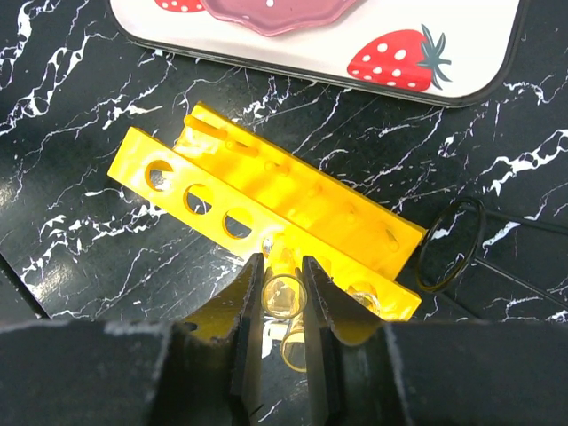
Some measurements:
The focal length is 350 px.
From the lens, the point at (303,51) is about 302 mm away.
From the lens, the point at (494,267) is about 305 mm away.
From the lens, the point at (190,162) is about 235 mm away.
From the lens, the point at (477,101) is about 296 mm away.
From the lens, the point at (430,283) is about 313 mm away.
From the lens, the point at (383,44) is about 297 mm away.
